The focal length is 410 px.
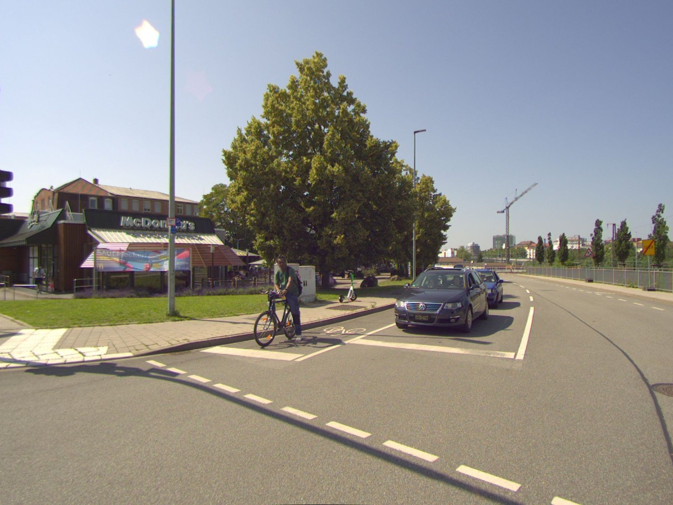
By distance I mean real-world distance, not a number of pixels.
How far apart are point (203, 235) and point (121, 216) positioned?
5862 mm

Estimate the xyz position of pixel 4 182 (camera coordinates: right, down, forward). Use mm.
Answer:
(-5741, -1155, 6970)

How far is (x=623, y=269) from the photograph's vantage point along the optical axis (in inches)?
1187

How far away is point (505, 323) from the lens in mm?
10535

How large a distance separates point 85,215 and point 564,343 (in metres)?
28.4

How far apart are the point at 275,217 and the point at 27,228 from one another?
20.7 m

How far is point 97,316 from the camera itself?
9784 mm

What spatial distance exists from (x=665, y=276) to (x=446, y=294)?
21830 mm

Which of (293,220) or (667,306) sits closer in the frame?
(667,306)

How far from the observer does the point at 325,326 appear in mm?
9839

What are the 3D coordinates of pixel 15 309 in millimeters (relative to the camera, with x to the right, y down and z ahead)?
(-8710, 1471, 10925)

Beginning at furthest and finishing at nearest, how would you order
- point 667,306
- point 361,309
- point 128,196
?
point 128,196 > point 667,306 > point 361,309

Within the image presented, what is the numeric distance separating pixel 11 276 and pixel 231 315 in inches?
1329

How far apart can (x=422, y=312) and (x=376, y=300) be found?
5.64 m

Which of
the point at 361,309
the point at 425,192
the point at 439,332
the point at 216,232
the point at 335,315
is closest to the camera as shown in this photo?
the point at 439,332

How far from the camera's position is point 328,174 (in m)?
18.8

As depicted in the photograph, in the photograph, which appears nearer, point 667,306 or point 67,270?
point 667,306

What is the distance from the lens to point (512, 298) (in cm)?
1791

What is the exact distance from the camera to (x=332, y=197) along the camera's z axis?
20.8 meters

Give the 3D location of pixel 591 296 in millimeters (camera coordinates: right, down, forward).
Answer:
(11442, 1909, 19003)

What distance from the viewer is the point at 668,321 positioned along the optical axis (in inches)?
448

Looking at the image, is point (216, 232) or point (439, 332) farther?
point (216, 232)

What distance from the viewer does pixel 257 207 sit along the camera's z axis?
21.1 metres
